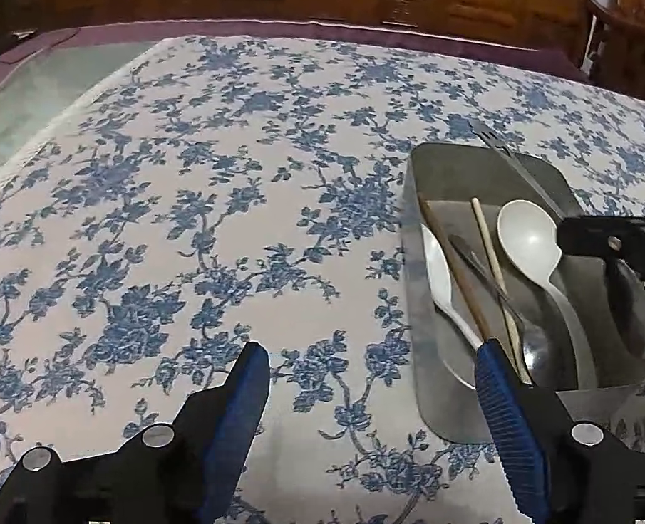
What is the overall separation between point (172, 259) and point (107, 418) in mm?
124

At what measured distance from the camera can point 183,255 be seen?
0.300m

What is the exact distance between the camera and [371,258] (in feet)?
0.992

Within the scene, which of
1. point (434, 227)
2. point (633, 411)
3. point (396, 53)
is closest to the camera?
point (633, 411)

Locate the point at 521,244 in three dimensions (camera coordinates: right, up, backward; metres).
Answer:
(0.140, 0.012, -0.288)

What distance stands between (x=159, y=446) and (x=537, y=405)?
80 millimetres

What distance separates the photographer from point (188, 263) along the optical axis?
11.57 inches

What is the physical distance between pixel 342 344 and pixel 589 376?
155 mm

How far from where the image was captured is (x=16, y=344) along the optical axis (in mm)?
233

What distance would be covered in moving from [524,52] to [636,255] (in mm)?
1250

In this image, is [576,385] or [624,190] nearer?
[576,385]

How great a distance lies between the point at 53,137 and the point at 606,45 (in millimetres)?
1288

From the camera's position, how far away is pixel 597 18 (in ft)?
3.101

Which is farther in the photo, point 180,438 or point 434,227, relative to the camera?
point 434,227

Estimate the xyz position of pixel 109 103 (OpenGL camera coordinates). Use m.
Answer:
(-0.274, 0.193, -0.480)

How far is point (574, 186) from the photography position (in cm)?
38.6

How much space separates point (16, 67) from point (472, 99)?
789 mm

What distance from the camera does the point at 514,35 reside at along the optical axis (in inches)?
44.34

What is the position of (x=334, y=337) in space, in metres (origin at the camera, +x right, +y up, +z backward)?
(0.007, -0.044, -0.255)

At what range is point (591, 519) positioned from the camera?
0.169ft

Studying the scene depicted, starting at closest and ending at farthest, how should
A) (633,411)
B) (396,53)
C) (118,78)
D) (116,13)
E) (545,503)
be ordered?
(545,503), (633,411), (118,78), (396,53), (116,13)

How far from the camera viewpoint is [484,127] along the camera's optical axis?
46.1cm

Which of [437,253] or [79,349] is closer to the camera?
[79,349]
